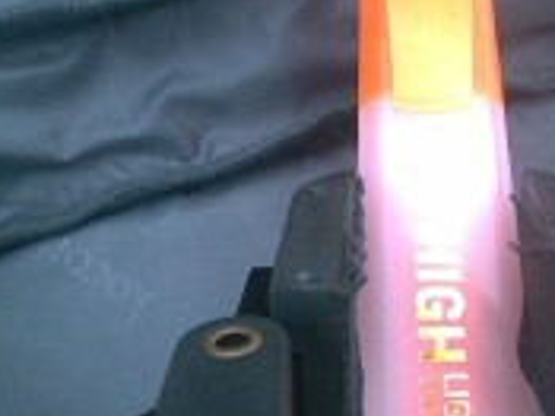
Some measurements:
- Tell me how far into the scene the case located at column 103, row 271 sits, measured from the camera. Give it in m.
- 0.150 m or so.
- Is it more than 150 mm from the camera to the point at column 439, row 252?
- No
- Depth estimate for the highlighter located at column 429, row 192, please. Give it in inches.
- 3.4 in or so.
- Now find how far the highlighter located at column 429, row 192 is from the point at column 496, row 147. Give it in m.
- Somewhere around 0.012 m.
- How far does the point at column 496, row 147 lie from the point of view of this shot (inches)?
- It's roughly 3.5 in from the lens.
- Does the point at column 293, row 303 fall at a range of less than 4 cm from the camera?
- No
